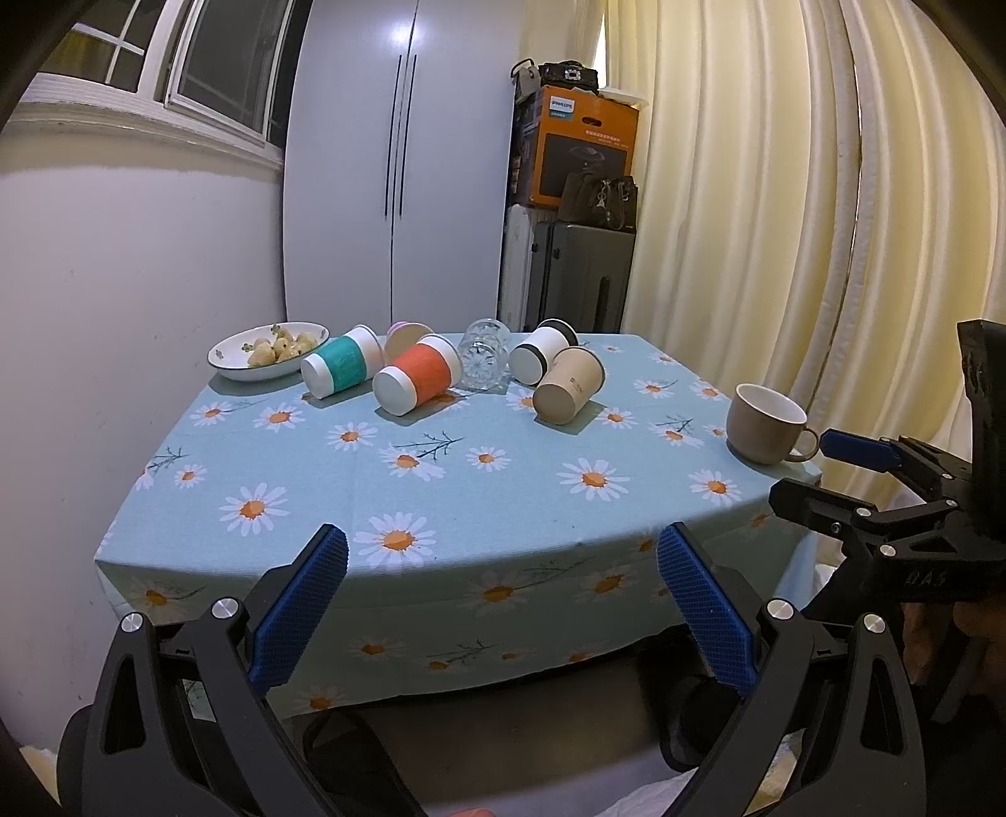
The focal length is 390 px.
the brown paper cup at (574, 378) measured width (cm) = 5.5
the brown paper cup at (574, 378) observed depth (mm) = 424
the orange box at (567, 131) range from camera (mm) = 1202
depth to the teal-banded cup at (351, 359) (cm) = 43.9
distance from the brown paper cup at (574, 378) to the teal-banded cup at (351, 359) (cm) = 26.3
